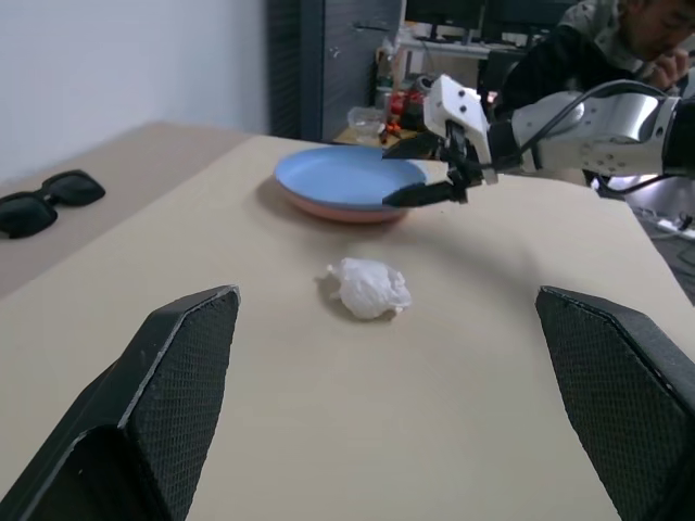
Prompt: What distance is the pink plate located at 325,210 from the camera at in cm?
Response: about 47 cm

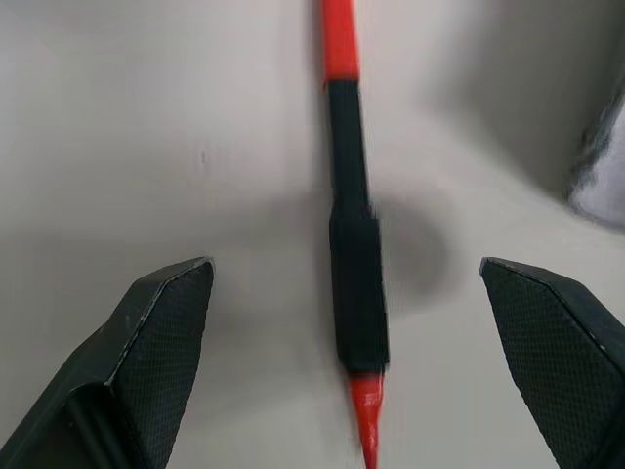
Prompt: What distance is point 259,169 from the camera at in cm?
Response: about 11 cm

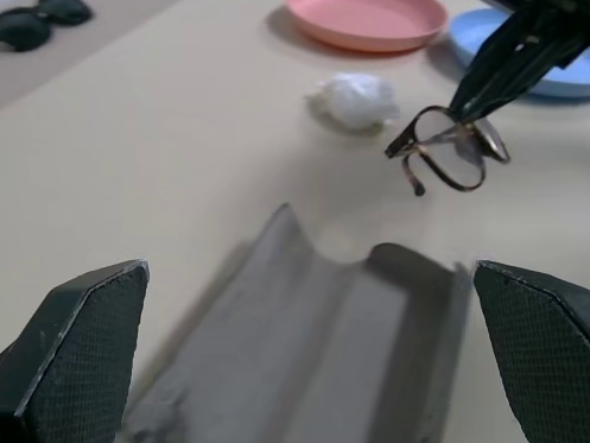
Prompt: What distance is the crumpled white wad located at 359,101 from the camera at in cm?
Response: about 38 cm

